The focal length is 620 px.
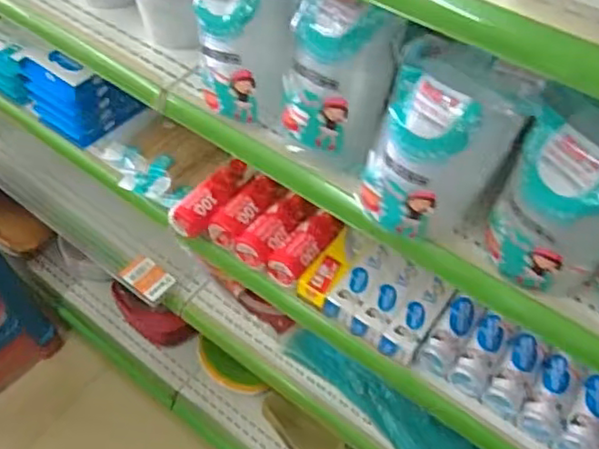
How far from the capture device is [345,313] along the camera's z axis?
94.4cm

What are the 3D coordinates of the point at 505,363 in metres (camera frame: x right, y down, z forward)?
(0.290, 0.196, 0.920)

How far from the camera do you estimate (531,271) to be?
25.72 inches

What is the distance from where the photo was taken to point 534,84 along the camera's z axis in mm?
584

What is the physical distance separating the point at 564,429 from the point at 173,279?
79.9 centimetres

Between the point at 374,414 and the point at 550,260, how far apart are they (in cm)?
67.1

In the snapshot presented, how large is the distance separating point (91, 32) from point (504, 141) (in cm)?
65.0

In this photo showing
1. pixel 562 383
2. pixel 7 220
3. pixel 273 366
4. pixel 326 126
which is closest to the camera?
pixel 326 126

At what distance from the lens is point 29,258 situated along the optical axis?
1.845 meters

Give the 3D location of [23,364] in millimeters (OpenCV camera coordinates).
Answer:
(-838, 423, 1816)

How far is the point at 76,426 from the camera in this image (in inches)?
75.82

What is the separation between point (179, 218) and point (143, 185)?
12.4 cm

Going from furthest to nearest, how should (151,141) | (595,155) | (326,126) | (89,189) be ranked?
(89,189), (151,141), (326,126), (595,155)

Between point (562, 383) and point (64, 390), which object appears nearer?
point (562, 383)

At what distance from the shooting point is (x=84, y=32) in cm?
94.7

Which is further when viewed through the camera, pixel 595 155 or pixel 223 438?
pixel 223 438

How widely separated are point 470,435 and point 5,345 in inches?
53.02

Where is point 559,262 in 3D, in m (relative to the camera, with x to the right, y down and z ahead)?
(0.248, 0.036, 0.624)

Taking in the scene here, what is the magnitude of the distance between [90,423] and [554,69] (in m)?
1.804

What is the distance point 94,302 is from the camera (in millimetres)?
1777

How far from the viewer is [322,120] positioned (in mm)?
704

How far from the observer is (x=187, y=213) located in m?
1.008
